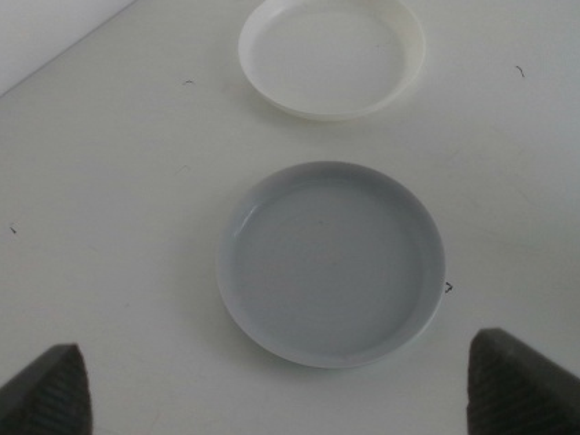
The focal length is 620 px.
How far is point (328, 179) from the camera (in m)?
0.563
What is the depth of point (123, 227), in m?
0.576
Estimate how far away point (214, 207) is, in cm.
58.4
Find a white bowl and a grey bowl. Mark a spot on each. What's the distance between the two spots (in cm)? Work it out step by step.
White bowl: at (335, 50), depth ≈ 67.8 cm
Grey bowl: at (331, 264), depth ≈ 52.4 cm
Offset in the image plane ≈ 22.5 cm
Depth offset = 67.8 - 52.4 = 15.4 cm
Straight-line distance = sqrt(offset in the image plane^2 + depth offset^2) = sqrt(22.5^2 + 15.4^2) = 27.3 cm
